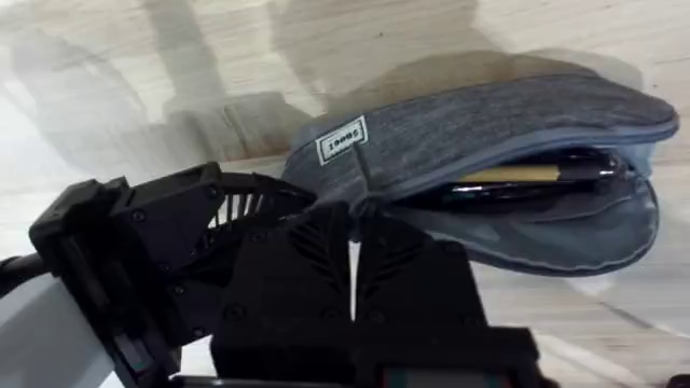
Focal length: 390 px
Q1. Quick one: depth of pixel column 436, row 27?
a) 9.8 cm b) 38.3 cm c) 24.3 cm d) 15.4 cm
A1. c)

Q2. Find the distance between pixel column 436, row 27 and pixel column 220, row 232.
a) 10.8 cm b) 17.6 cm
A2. b)

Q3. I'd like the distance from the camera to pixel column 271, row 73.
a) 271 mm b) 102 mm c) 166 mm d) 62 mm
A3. a)

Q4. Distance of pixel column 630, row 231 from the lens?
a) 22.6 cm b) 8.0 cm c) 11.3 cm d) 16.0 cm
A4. a)

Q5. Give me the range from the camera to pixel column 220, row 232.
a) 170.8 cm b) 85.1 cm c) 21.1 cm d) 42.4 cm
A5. c)

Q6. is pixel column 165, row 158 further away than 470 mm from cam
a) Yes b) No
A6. b)

